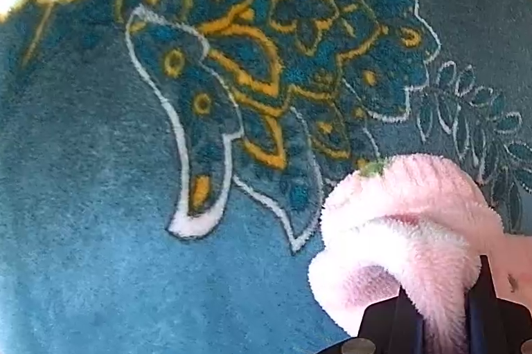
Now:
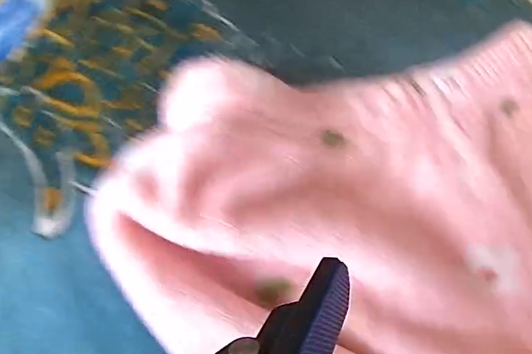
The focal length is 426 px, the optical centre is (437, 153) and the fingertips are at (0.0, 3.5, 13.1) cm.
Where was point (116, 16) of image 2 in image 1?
out of view
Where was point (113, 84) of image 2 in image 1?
[305, 64]
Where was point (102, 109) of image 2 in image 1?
[287, 93]
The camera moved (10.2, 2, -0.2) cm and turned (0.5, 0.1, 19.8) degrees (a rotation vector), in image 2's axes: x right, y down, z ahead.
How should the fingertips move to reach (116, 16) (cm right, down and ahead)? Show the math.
Match in image 1: out of view, so can't triangulate
Depth ≈ 18.6 cm
Right of the camera ≈ -18.7 cm
Down from the camera ≈ -8.0 cm
From the fingertips = (right, down, depth) - fingertips = (-18.7, -8.0, 18.6) - (0.0, 3.5, 13.1) = (-18.7, -11.5, 5.5) cm
Between the fingers? no
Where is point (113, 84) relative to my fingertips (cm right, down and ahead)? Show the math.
Match in image 1: (305, 64)
Lens distortion: too large to triangulate
Depth ≈ 17.4 cm
Right of the camera ≈ -17.0 cm
Down from the camera ≈ -3.6 cm
From the fingertips = (right, down, depth) - fingertips = (-17.0, -3.6, 17.4) - (0.0, 3.5, 13.1) = (-17.0, -7.1, 4.3) cm
Between the fingers? no
